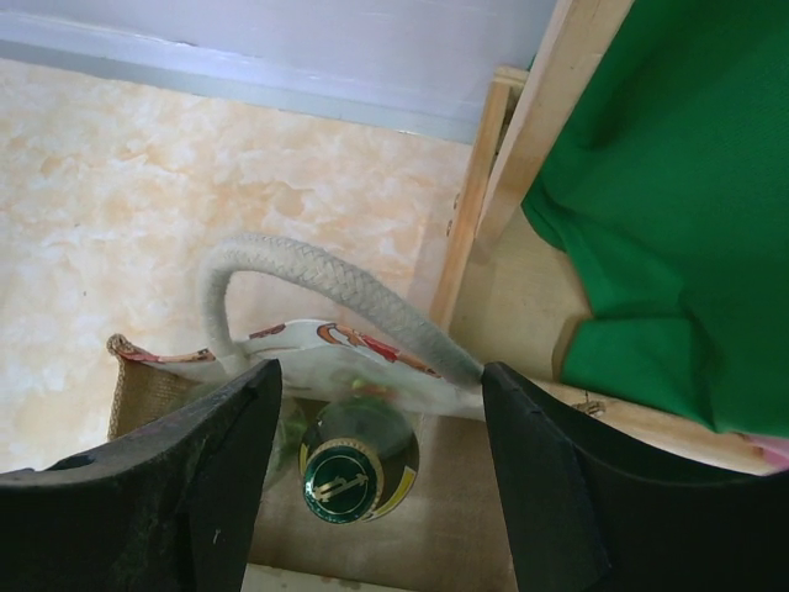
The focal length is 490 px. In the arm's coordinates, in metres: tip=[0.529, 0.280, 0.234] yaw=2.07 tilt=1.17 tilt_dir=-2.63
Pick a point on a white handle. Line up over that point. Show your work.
White handle: pixel (289, 259)
Going straight down, the gripper lands at: (382, 365)
Offset right in the image ~ -0.022 m
Offset up in the image ~ 0.019 m
Image right, in the arm's axes = (cos(yaw), sin(yaw)) = (cos(2.07), sin(2.07)) = (-0.479, 0.878)
Image up, in the arm's axes = (-sin(yaw), cos(yaw)) = (-0.878, -0.479)
Move = offset right * image right + offset up * image up = -0.022 * (-0.479, 0.878) + 0.019 * (-0.878, -0.479) = (-0.006, -0.028) m
New position = tip + move = (0.529, 0.280) + (-0.006, -0.028) = (0.523, 0.252) m
Distance to move = sqrt((-0.006)**2 + (-0.028)**2) = 0.029 m
Already lined up (within 0.02 m)? 0.029 >= 0.02, so no
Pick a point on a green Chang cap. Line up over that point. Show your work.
Green Chang cap: pixel (343, 475)
Going straight down, the gripper lands at: (382, 365)
Offset right in the image ~ -0.013 m
Offset up in the image ~ -0.033 m
Image right, in the arm's axes = (cos(yaw), sin(yaw)) = (cos(2.07), sin(2.07)) = (-0.479, 0.878)
Image up, in the arm's axes = (-sin(yaw), cos(yaw)) = (-0.878, -0.479)
Move = offset right * image right + offset up * image up = -0.013 * (-0.479, 0.878) + (-0.033) * (-0.878, -0.479) = (0.035, 0.004) m
New position = tip + move = (0.529, 0.280) + (0.035, 0.004) = (0.564, 0.284) m
Distance to move = sqrt(0.035**2 + 0.004**2) = 0.035 m
Already lined up (within 0.02 m)? 0.035 >= 0.02, so no
